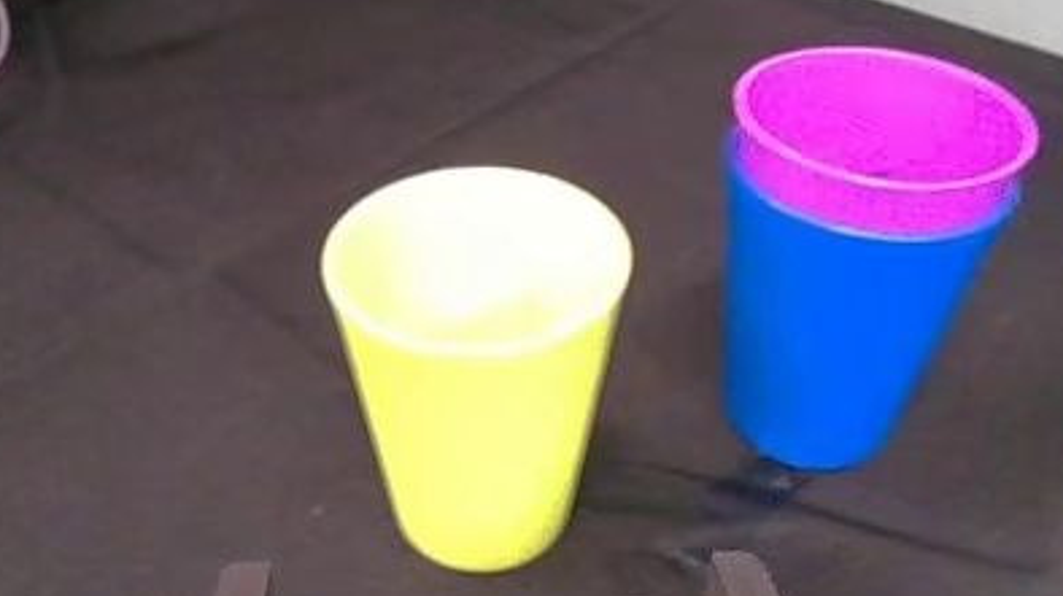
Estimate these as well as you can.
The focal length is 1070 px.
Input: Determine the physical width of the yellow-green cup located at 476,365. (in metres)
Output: 0.057m
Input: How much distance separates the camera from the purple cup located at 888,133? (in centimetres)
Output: 26.9cm
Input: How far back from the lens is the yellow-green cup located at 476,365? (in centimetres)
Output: 20.1cm
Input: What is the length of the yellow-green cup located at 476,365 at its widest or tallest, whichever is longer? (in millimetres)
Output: 95mm
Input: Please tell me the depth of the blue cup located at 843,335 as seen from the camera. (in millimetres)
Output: 242mm
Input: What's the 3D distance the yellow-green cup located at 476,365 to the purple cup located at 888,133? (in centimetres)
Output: 13.9cm
